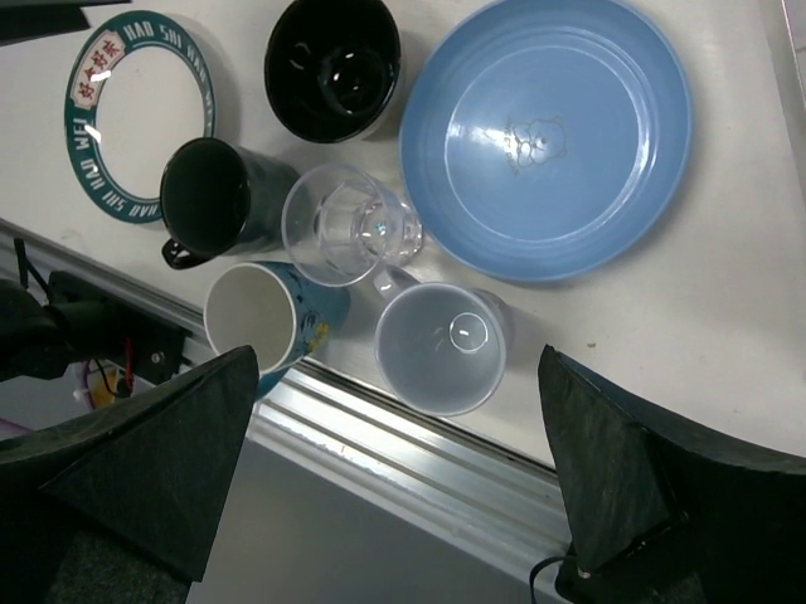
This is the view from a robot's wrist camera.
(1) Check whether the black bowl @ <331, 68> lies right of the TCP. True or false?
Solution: false
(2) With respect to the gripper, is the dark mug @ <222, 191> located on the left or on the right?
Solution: left
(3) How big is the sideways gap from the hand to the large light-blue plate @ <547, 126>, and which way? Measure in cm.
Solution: 10.1 cm right
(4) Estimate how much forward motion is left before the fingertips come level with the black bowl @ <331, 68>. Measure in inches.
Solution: 12.7 in
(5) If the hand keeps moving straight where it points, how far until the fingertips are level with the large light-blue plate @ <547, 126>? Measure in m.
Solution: 0.248 m
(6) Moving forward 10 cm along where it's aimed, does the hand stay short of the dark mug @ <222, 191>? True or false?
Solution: true
